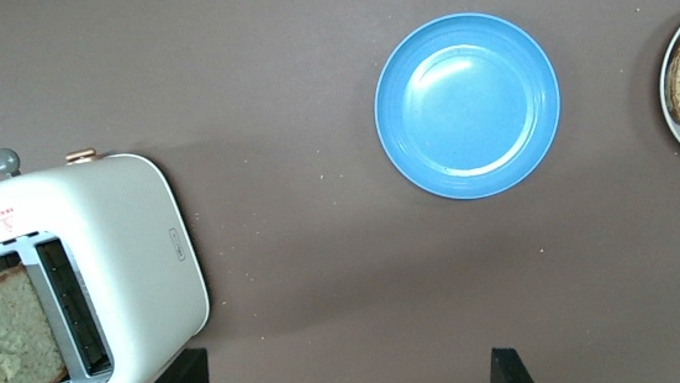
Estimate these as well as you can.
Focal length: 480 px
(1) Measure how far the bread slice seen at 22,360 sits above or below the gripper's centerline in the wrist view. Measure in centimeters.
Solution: 11.0 down
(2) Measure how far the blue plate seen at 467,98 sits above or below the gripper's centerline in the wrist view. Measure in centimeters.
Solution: 11.7 up
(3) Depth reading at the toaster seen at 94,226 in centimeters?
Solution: 41.9
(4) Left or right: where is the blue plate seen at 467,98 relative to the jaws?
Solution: right
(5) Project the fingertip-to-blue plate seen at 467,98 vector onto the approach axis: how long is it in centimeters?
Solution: 37.9
